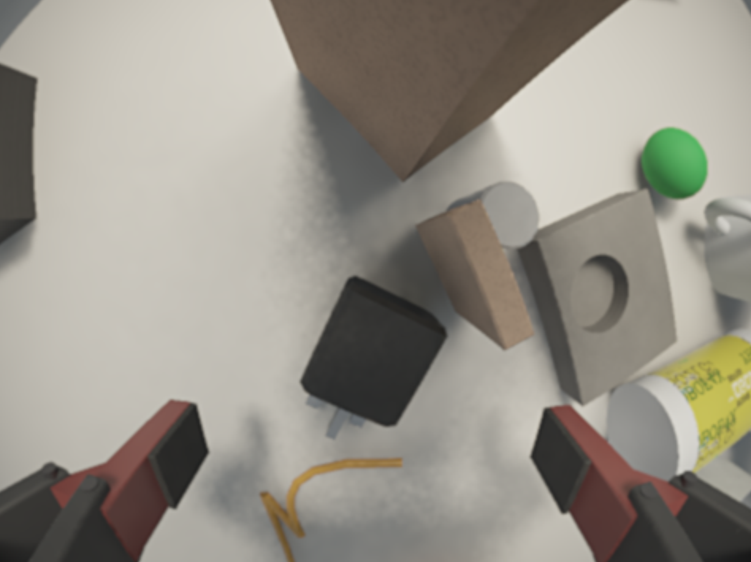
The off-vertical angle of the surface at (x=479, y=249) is 90°.
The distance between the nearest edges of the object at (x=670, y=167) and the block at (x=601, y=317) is 0.6 in.
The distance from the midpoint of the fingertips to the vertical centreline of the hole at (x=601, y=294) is 4.3 in.
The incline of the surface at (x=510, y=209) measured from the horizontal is 0°.
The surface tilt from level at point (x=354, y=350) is 0°.
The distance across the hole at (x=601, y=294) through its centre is 1.4 in.
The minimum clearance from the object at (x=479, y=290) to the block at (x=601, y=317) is 1.1 in.
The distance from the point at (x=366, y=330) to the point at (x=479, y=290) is 1.6 in.
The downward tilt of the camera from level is 83°.
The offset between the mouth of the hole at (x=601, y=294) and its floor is 0.5 in.
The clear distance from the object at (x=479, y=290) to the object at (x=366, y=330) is 0.4 in.
